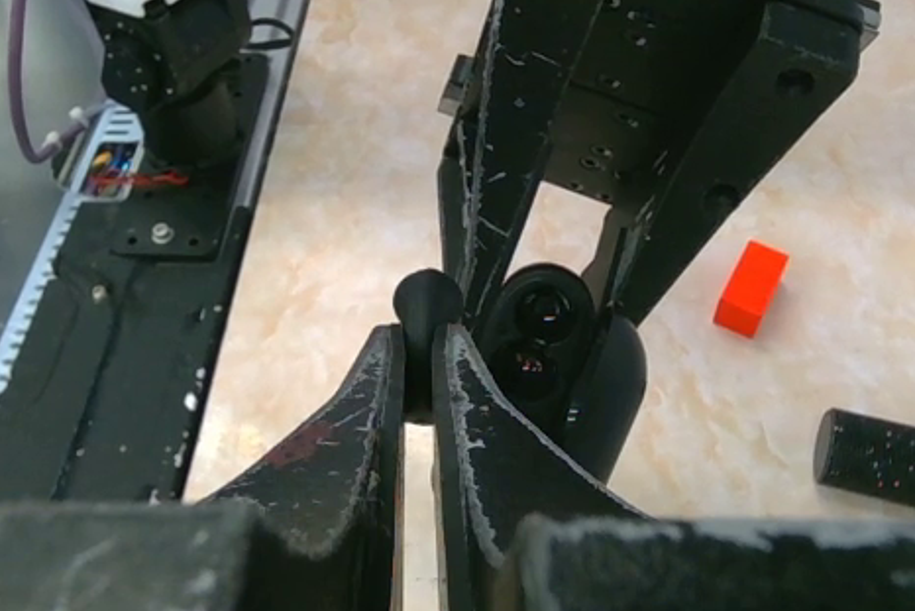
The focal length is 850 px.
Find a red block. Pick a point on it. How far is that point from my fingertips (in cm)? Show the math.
Where the fingertips would meet: pixel (425, 347), depth: about 14.9 cm
Red block: pixel (751, 287), depth: about 48.4 cm
Ahead = object depth - fingertip depth = 48.4 - 14.9 = 33.5 cm
Right of the fingertips: about 17.7 cm
Down from the fingertips: about 1.3 cm
Total distance = sqrt(ahead^2 + right^2 + down^2) = sqrt(33.5^2 + 17.7^2 + 1.3^2) = 37.9 cm
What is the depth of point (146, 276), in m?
0.533
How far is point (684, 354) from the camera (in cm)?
48.7
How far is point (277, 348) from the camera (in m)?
0.500
